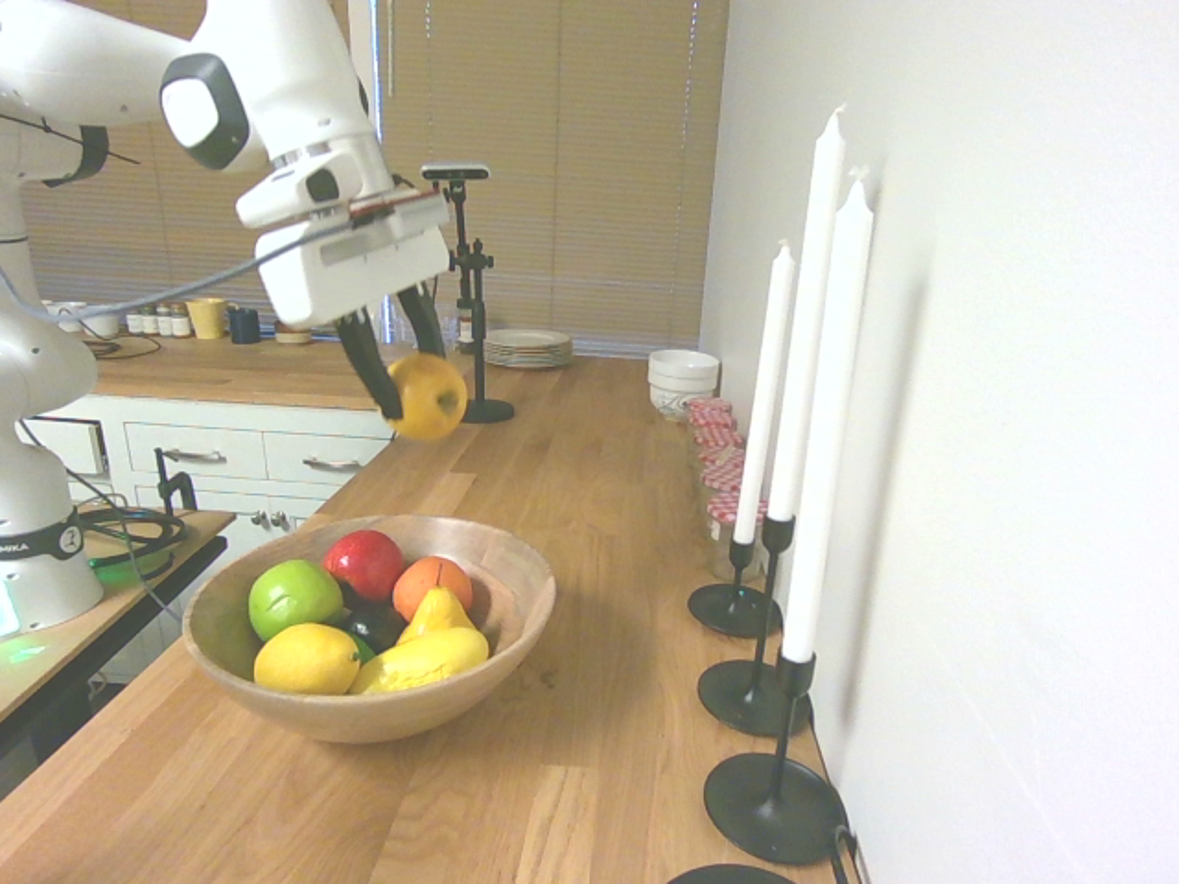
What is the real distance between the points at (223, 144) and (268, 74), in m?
0.079
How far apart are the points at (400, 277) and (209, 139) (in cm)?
17.7
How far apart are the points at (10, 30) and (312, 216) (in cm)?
39.3
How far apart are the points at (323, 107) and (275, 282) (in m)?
0.138
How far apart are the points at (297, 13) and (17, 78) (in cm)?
34.6
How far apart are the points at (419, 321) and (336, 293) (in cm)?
11.2
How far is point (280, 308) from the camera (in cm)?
54.4
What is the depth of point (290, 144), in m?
0.548
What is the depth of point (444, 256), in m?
0.689
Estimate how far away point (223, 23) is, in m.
0.530
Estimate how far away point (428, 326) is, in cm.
66.9
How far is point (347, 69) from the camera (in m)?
0.557
